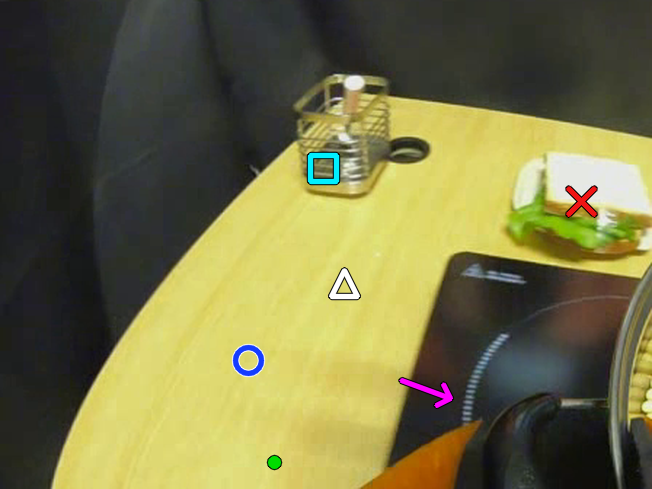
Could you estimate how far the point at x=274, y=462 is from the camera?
26.6 cm
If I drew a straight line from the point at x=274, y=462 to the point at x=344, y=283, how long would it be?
17.5 cm
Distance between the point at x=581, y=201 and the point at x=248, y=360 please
31.9 cm
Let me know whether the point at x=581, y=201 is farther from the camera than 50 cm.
no
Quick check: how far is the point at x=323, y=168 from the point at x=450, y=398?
29.4 cm
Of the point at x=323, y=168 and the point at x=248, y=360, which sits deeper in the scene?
the point at x=323, y=168
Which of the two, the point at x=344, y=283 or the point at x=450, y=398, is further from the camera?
the point at x=344, y=283
